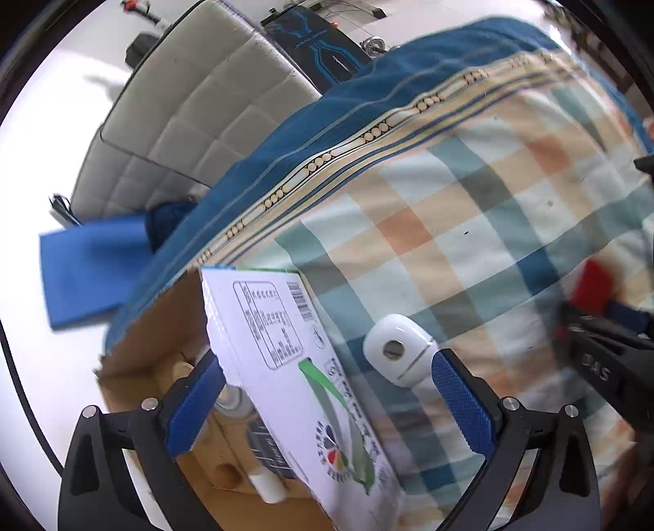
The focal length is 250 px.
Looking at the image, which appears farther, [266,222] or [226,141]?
[226,141]

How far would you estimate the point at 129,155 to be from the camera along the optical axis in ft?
1.461

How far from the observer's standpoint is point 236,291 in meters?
0.124

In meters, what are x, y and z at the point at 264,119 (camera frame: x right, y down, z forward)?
(-0.154, -0.383, 0.506)

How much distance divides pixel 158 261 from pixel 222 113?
1.242 feet

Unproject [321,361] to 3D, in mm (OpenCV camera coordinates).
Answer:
(-5, 57, 163)

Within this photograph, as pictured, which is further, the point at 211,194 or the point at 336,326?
the point at 211,194

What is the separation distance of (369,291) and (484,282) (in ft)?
0.277

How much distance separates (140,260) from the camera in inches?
24.11

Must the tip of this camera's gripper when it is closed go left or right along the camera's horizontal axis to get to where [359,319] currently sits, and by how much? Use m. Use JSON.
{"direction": "right", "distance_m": 0.024}

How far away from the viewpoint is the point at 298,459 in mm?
92

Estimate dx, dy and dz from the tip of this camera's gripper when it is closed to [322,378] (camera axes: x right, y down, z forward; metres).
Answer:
(-0.003, 0.030, 0.021)

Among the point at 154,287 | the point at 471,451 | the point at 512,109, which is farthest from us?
the point at 154,287

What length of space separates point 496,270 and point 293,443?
163 millimetres

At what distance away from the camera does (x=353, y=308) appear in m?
0.188

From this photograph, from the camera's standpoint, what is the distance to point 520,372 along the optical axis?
0.448 ft

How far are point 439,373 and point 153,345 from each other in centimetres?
25.8

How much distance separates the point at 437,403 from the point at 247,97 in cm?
62.3

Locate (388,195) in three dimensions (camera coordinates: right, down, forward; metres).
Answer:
(0.043, -0.059, 0.172)

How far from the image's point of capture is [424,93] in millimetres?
144

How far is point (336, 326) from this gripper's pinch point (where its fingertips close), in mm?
64

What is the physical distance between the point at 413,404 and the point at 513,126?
228 mm

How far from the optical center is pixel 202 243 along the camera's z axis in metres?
0.243

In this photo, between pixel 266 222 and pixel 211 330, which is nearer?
pixel 211 330

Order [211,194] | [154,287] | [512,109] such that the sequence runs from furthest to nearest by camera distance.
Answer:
[154,287], [211,194], [512,109]

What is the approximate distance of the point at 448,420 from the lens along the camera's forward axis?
157 millimetres

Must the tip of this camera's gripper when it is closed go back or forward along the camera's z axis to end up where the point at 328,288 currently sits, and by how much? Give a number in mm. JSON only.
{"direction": "forward", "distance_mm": 65}
